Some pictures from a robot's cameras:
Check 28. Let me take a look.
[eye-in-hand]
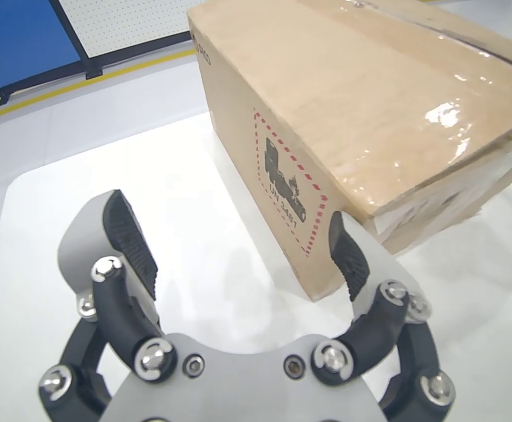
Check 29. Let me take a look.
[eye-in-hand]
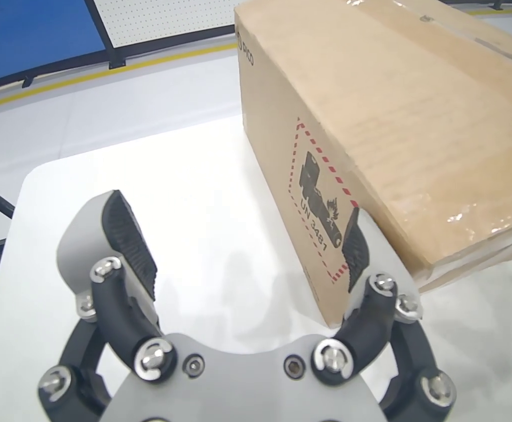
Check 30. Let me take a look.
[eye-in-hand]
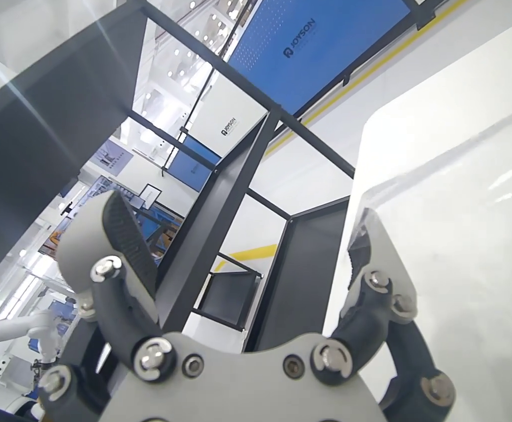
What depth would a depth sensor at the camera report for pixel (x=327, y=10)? 178.8 cm
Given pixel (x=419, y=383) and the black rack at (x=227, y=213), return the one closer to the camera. pixel (x=419, y=383)
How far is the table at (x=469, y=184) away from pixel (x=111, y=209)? 26.9 cm
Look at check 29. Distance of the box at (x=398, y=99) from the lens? 13.1 cm
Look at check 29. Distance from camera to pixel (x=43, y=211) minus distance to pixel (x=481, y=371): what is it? 9.9 cm
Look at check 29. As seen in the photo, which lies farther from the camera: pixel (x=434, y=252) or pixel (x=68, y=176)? pixel (x=68, y=176)
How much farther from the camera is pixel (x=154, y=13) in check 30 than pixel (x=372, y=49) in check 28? 25.7 cm
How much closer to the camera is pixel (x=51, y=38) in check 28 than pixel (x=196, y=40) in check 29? 42.7 cm
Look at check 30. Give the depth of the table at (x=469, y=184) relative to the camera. 20.5 cm
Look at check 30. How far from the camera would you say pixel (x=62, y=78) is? 32.1 cm
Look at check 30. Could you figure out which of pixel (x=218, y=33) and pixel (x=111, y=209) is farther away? pixel (x=218, y=33)
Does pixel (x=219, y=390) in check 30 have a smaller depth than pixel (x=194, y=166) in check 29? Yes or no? yes
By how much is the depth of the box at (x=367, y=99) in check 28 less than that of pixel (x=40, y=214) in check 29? 16.5 cm
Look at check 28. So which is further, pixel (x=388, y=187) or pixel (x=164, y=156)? pixel (x=164, y=156)
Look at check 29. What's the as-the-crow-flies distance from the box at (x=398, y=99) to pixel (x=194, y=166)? 26.6 cm
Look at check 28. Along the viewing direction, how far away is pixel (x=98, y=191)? 32.6 cm
